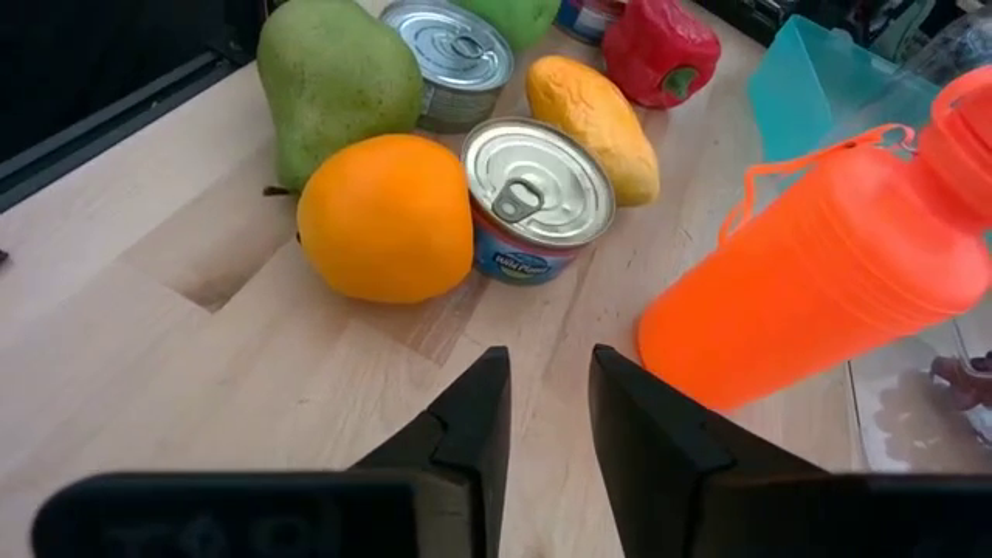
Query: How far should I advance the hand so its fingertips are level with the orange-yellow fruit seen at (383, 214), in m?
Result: roughly 0.088 meters
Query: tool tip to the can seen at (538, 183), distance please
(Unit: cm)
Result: roughly 16.6 centimeters
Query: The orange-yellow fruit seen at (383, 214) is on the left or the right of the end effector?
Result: left
